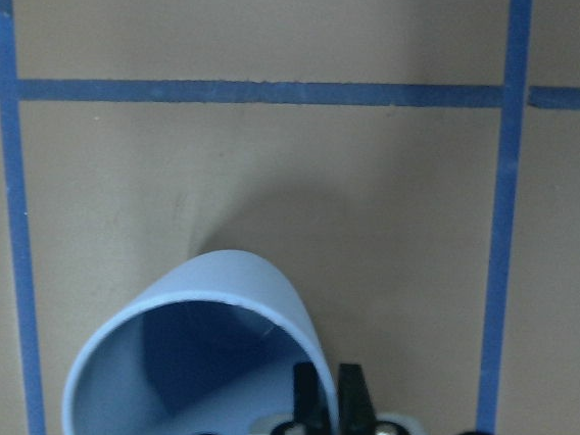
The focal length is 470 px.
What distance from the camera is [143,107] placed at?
22.4 cm

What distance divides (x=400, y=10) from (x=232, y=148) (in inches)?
3.89

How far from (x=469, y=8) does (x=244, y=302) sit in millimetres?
166

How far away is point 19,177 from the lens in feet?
0.765

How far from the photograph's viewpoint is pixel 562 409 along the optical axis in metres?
0.238

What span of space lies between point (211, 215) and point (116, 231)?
4.8cm

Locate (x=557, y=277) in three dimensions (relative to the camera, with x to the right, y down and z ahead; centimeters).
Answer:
(12.9, 2.9, 22.7)

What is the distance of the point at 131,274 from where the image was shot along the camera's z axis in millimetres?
238

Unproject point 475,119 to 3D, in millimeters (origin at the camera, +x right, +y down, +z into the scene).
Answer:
(86, -45, 217)

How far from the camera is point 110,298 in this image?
0.241 metres

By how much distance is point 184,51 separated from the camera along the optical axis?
219mm

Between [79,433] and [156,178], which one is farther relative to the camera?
[156,178]

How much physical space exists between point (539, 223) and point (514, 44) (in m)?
0.084

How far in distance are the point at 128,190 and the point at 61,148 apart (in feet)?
0.123

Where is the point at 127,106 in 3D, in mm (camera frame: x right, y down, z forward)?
(-77, -52, 225)

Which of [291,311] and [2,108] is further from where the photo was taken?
[2,108]

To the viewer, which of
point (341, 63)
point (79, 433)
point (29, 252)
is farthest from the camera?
point (29, 252)

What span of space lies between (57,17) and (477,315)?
9.65 inches

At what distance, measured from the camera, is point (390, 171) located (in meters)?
0.223

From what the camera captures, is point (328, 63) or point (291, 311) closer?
point (291, 311)

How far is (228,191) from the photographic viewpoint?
0.229 m

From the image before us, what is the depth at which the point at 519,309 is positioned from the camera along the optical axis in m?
0.230

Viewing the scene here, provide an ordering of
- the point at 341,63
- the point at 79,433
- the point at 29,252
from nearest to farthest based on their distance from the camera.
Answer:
1. the point at 79,433
2. the point at 341,63
3. the point at 29,252
